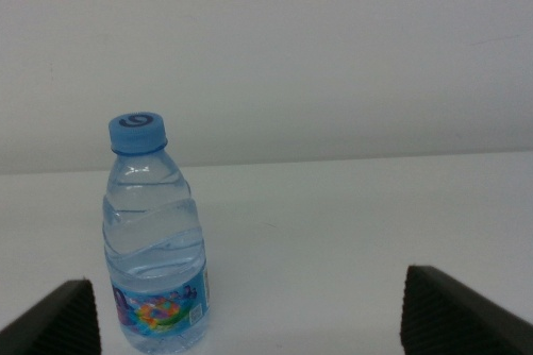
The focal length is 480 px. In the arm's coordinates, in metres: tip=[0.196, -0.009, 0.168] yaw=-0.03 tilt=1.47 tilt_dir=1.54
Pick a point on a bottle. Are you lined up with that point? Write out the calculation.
Bottle: at (155, 260)
Going straight down, the gripper lands: below the picture
Gap right in the picture ≈ -0.055 m
Gap up in the picture ≈ 0.151 m
Picture right, in the arm's axes = (cos(yaw), sin(yaw)) = (cos(-0.03), sin(-0.03)) = (1.000, -0.030)
Picture up, in the arm's axes = (-sin(yaw), cos(yaw)) = (0.030, 1.000)
Move = gap right × picture right + gap up × picture up = -0.055 × (1.000, -0.030) + 0.151 × (0.030, 1.000) = (-0.050, 0.153) m
Goal = tip + move = (0.196, -0.009) + (-0.050, 0.153) = (0.146, 0.144) m
Length of the move = √((-0.050)² + 0.153²) = 0.161 m
Lined up (within 0.02 m)? 0.161 ≥ 0.02, so no
